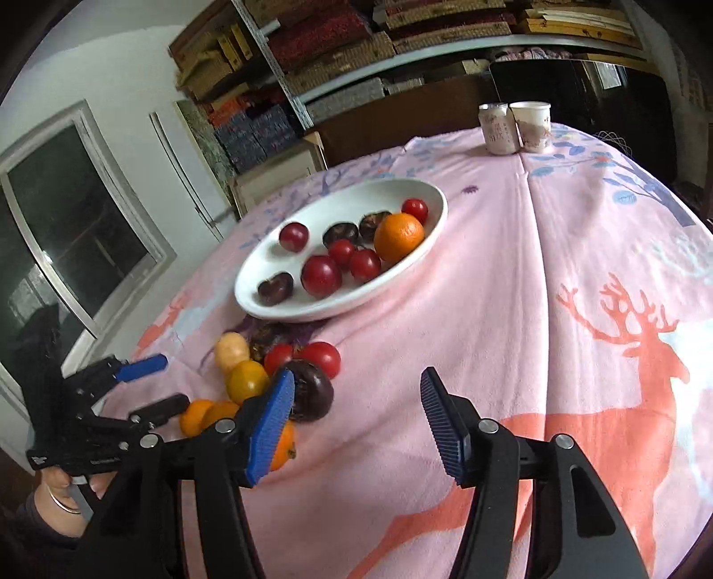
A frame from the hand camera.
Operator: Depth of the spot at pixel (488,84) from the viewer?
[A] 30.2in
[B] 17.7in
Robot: A
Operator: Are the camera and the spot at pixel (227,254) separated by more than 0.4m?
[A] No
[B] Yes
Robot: B
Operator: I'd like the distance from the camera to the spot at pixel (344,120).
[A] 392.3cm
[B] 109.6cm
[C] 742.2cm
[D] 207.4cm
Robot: B
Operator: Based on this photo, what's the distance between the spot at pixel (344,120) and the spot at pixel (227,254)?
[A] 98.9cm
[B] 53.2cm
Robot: A
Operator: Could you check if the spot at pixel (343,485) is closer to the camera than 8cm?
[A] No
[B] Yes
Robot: A
